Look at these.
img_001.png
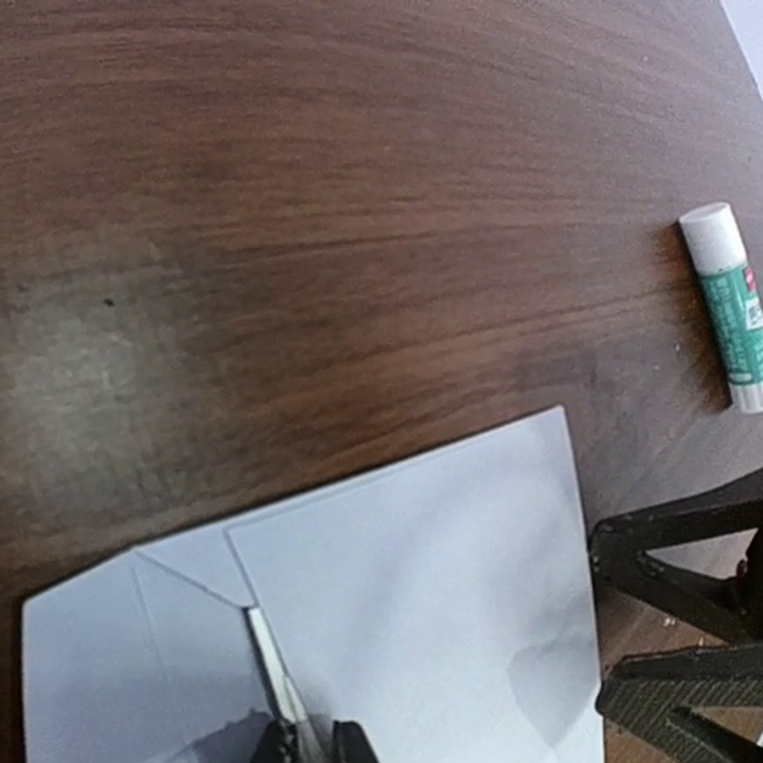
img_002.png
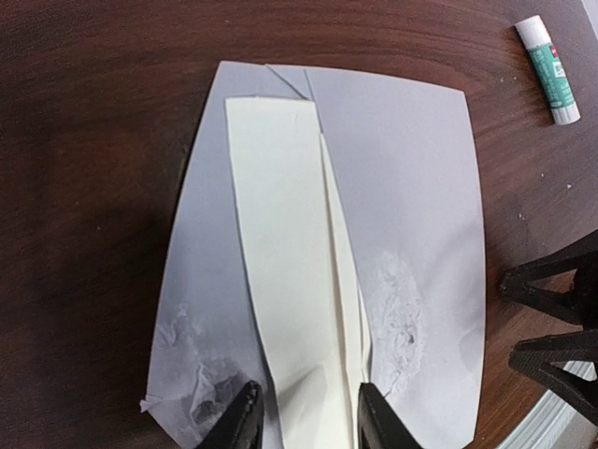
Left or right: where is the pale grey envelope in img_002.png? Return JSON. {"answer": "right"}
